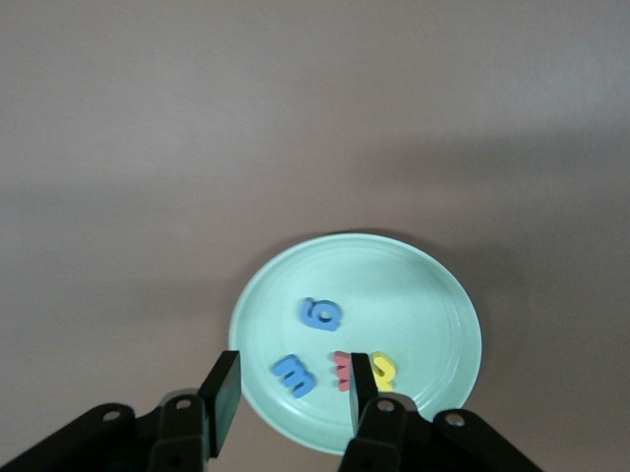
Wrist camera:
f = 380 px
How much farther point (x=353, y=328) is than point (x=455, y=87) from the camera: 4.9 cm.
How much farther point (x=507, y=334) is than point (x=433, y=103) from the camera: 4.2 cm.
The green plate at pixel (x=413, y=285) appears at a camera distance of 30.9 cm.
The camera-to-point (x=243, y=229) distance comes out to 31.2 cm.
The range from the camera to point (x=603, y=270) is 30.1 cm.
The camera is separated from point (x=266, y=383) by 33.6 cm.
